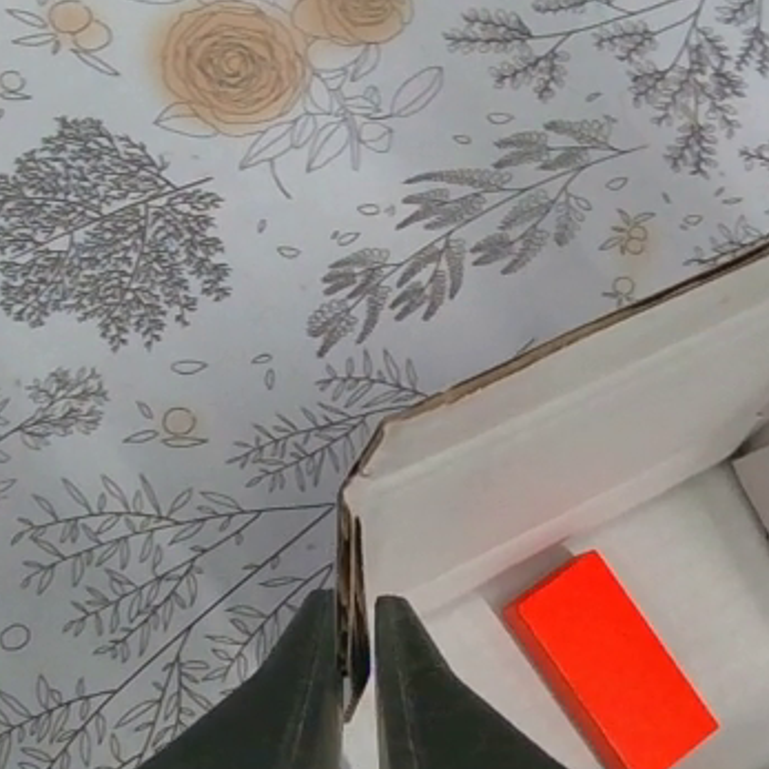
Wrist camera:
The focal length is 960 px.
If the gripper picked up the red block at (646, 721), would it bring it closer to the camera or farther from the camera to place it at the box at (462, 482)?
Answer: closer
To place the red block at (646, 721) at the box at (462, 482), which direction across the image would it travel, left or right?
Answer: left
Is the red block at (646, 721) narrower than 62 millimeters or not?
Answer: yep
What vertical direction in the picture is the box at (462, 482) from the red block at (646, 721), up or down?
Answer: up
